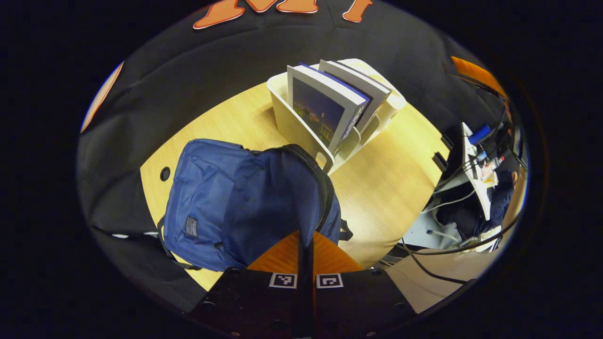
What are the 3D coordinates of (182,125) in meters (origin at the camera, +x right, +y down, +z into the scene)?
(-0.423, -0.192, 0.391)

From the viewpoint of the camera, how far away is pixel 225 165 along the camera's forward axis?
28.7 cm

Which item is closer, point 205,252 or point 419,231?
point 205,252

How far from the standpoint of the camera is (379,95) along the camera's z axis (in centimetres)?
20.9

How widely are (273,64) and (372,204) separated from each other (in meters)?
0.623

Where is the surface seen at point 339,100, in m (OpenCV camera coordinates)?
(0.057, -0.121, 0.195)

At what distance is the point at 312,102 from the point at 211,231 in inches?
13.53

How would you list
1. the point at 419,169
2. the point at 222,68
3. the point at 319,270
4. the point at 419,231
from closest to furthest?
the point at 319,270 → the point at 222,68 → the point at 419,169 → the point at 419,231

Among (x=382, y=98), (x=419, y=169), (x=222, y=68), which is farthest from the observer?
(x=419, y=169)

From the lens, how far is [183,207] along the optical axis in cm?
24.2

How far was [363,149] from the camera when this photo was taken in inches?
16.38

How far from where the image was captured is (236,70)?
345 mm

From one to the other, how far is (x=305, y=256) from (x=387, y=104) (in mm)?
438

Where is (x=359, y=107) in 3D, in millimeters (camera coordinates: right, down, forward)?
(84, -106, 185)

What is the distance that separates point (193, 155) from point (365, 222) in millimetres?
452

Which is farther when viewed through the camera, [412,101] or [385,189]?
[412,101]

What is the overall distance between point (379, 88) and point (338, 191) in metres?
0.286

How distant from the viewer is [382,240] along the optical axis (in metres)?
0.323

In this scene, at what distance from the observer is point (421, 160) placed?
408mm

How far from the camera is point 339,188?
376mm

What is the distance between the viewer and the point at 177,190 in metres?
0.247

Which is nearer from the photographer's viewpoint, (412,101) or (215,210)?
(215,210)

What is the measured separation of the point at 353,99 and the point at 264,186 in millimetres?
223
